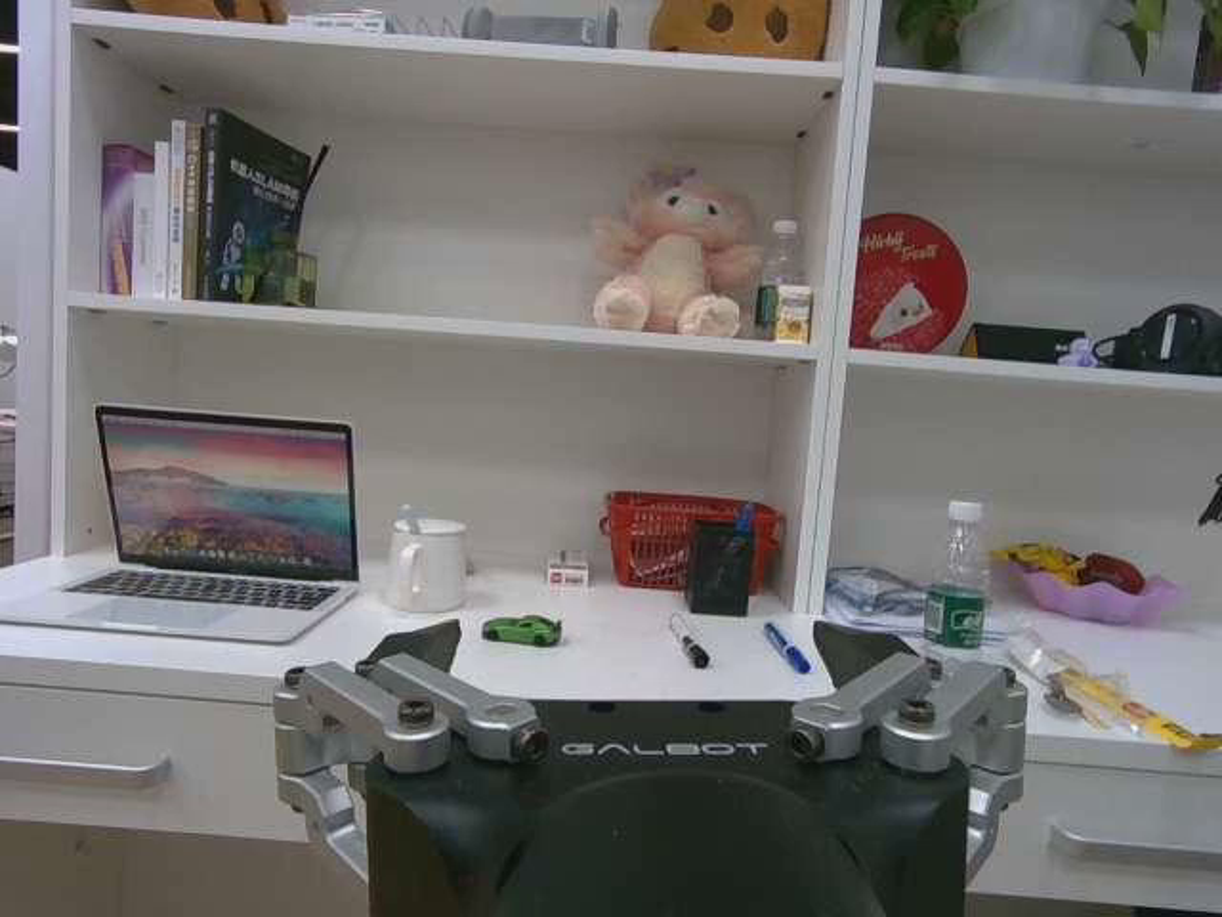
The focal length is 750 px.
The width across the white mug works out to 8.8 cm.
The red basket sits 102.0 cm from the camera.
The green toy car and the black marker are 17.2 cm apart.
The vector from the blue pen to the red basket has a length of 27.2 cm.
